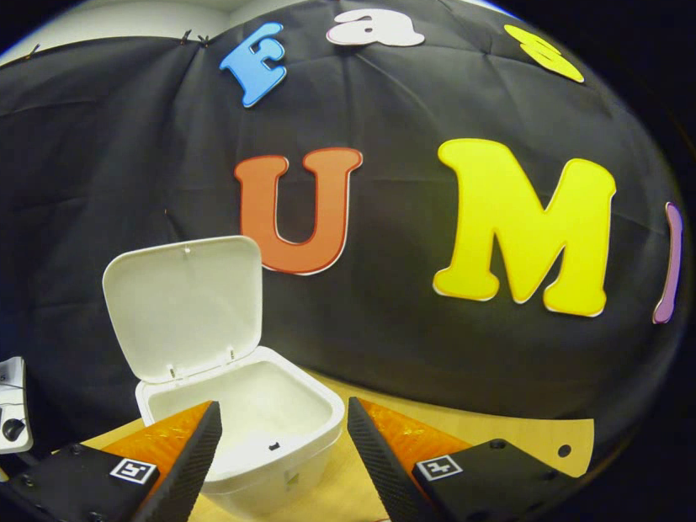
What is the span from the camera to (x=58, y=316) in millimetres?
418

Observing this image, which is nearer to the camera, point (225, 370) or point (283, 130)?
point (225, 370)

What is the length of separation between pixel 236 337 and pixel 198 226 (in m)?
0.472

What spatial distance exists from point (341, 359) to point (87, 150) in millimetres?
907

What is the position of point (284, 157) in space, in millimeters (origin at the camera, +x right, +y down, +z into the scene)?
(-131, -274, 566)

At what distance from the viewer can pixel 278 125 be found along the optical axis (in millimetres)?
561

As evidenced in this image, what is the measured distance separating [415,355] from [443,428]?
0.230m

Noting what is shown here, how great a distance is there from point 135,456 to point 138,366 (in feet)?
0.811

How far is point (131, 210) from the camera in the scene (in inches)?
21.28

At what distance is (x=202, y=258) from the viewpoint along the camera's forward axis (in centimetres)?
27.7

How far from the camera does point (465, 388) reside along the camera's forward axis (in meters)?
0.489

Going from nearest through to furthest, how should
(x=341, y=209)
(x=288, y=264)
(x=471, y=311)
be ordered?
1. (x=471, y=311)
2. (x=341, y=209)
3. (x=288, y=264)

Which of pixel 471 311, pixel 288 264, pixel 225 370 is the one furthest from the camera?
pixel 288 264

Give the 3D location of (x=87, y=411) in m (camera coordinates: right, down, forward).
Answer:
(-0.904, 0.616, 0.464)

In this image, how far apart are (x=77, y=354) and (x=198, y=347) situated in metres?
0.669

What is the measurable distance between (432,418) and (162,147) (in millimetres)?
1102

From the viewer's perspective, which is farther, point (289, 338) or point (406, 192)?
point (289, 338)

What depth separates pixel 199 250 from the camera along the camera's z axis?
27.2 centimetres

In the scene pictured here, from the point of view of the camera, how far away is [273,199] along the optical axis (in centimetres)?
59.1

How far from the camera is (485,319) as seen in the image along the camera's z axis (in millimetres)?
442

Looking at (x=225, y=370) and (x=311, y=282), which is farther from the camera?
(x=311, y=282)

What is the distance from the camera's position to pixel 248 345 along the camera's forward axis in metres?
0.354

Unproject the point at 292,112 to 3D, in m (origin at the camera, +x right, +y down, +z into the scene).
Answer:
(-0.106, -0.406, 0.543)
